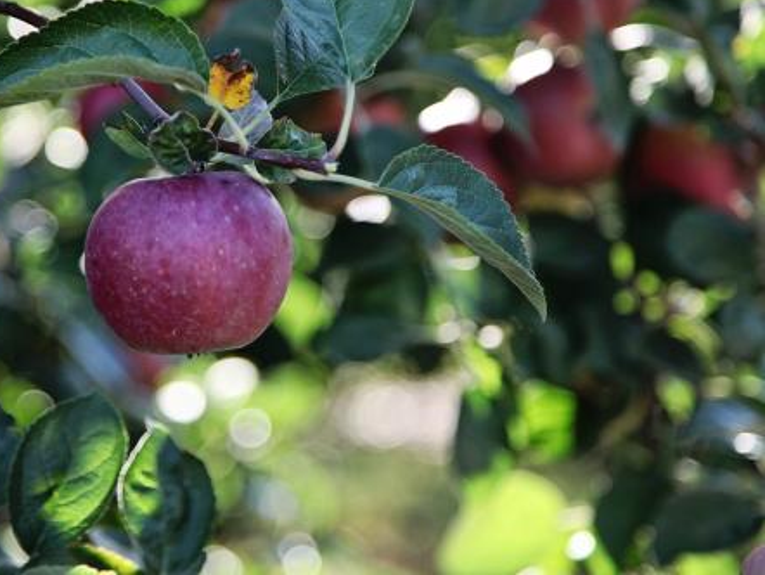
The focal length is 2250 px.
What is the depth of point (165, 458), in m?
0.94
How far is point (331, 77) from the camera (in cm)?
84.8
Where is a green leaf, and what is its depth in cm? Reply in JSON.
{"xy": [96, 54], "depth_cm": 79.5}
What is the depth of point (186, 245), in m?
0.82
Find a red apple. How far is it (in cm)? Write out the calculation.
Location: (189, 262)
Edge pixels: (87, 276), (291, 248)
Size in pixels = sqrt((291 - 87)^2 + (276 - 248)^2) = 206 px
Real size: about 7.6 cm
Depth = focal length * real size / size in pixels = 2250 * 7.6 / 206 = 83.0 cm
